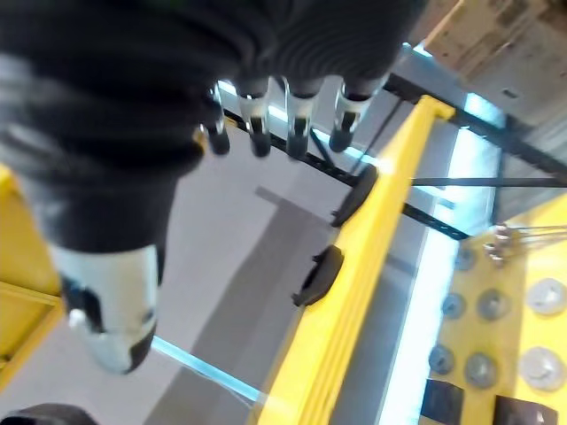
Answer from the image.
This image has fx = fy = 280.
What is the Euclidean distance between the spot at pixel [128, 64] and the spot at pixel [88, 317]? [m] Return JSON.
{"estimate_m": 0.103}
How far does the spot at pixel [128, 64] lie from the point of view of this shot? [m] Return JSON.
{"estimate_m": 0.069}
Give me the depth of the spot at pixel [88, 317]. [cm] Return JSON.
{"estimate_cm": 11.9}
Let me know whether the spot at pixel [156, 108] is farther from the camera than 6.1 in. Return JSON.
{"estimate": false}
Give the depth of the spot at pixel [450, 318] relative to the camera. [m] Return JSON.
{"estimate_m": 0.711}
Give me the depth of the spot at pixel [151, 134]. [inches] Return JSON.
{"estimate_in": 3.3}
